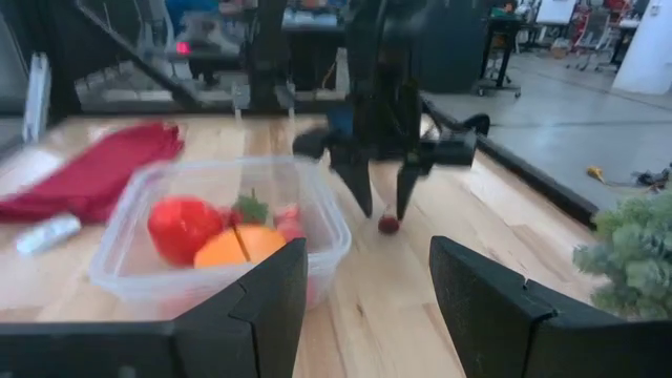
Prompt: Do you know how far the fingertips are from the red tomato at pixel (x=185, y=222)?
A. 22.3 cm
B. 14.1 cm
Response: A

